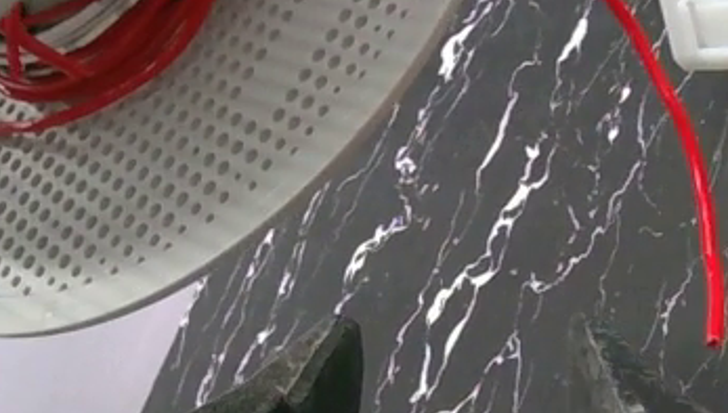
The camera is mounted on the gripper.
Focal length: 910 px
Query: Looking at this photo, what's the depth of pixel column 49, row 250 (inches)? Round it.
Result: Roughly 7 inches.
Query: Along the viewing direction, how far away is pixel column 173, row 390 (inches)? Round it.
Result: Roughly 29 inches.
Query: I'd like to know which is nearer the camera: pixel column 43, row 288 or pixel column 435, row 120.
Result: Pixel column 43, row 288.
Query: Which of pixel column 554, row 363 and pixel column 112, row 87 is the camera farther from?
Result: Pixel column 554, row 363.
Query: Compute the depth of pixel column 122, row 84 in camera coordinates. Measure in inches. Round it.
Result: Roughly 7 inches.
